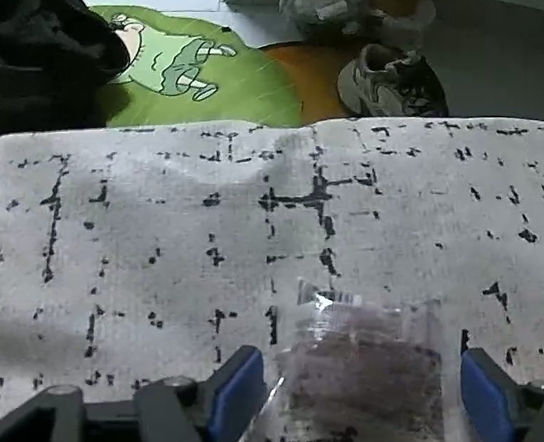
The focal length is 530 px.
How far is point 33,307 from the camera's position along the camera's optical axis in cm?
16.0

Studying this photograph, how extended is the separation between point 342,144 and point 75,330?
12.0cm

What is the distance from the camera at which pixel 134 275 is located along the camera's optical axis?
6.64 inches

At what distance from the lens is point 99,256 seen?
171 mm

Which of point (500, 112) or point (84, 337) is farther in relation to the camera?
point (500, 112)

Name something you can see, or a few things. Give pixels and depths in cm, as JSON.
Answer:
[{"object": "black bag", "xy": [8, 59], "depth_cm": 69.7}, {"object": "shoe", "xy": [392, 87], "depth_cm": 78.8}, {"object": "speckled white cloth", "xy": [87, 258], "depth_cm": 17.0}, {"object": "green mat", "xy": [186, 73], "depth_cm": 92.2}]

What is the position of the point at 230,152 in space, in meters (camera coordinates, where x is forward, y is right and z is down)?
(0.199, -0.016, -0.026)

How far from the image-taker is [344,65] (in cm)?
95.1

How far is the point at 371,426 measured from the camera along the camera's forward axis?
144mm

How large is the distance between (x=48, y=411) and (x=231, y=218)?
4.14 inches

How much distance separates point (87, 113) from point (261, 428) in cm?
75.7

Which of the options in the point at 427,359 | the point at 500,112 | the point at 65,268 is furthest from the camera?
the point at 500,112

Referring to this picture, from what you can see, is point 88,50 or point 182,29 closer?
point 88,50

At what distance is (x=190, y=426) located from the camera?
0.086m

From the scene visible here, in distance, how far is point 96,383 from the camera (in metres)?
0.150

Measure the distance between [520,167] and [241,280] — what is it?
0.128 meters

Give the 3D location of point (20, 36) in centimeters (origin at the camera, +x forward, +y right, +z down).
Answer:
(70.5, -39.1, -27.5)

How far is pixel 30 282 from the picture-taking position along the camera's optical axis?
16.4 cm
